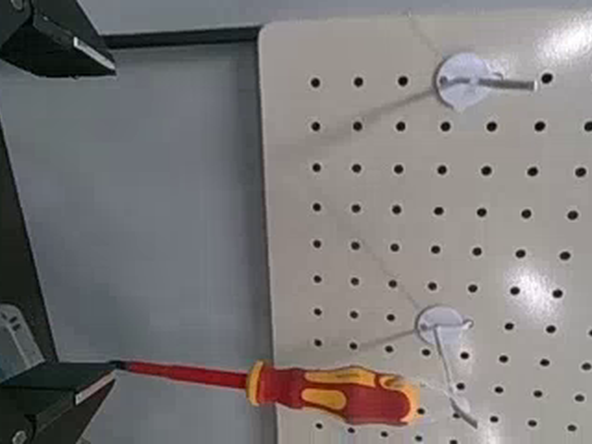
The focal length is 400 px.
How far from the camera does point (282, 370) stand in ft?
0.788

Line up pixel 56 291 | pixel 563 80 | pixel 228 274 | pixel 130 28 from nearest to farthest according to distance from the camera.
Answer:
1. pixel 563 80
2. pixel 130 28
3. pixel 228 274
4. pixel 56 291

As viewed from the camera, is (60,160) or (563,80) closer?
(563,80)

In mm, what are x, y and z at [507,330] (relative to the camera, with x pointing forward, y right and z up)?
(293, 159, -81)

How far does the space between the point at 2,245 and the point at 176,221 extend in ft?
0.566

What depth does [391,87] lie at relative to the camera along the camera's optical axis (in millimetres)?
263

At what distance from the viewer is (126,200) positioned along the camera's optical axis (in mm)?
364

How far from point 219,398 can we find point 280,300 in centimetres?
15.9

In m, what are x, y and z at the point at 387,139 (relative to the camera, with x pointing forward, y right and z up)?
(0.273, 0.063, 0.056)

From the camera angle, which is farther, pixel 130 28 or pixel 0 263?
pixel 0 263

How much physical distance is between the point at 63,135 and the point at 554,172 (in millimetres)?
389

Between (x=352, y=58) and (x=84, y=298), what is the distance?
1.130 ft

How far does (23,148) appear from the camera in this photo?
1.221 feet

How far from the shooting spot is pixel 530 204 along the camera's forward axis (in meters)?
0.265

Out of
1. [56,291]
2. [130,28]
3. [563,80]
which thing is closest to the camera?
[563,80]

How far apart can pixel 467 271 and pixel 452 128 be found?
0.103 m

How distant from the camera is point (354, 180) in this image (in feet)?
0.938

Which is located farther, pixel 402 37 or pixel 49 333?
pixel 49 333

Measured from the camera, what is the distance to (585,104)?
24.1cm

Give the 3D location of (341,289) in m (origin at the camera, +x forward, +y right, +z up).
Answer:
(0.312, 0.035, -0.053)

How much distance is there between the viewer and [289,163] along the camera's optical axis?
292 mm

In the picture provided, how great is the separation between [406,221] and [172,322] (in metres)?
0.247

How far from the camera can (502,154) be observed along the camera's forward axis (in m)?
0.260
